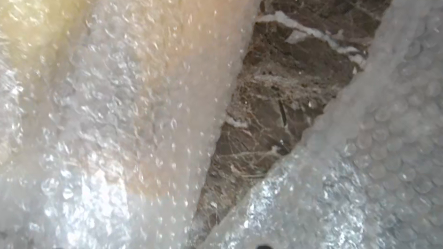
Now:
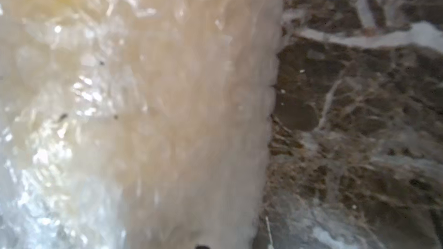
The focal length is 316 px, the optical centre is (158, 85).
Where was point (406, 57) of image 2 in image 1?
[272, 27]
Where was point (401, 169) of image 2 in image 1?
[267, 81]
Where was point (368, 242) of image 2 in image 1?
[251, 120]
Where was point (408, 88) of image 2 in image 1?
[272, 42]
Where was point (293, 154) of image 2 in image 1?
hidden
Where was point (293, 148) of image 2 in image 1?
hidden
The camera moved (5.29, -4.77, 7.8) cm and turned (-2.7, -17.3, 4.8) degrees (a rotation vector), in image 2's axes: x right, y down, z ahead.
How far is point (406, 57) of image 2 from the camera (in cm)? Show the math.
Same point in image 1: (272, 27)
Lens distortion: small
Without the rotation = (272, 27) rotated by (2.7, 17.3, -4.8) degrees = (392, -16)
Disparity in y = -16 - 57 = -73 px
Pixels from centre = -16 - 85 = -101 px
Depth = (focal length * move down - pixels from centre * move ahead) / disparity = (316 * (-4.77) - (-101) * 7.8) / (-73) = (-1507.32 - (-787.8)) / (-73) = -719.52 / (-73) = 9.9 cm
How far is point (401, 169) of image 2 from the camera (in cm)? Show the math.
Same point in image 1: (267, 81)
Lens distortion: small, but non-square pixels can throw off triangulation
Depth ~ 10.8 cm
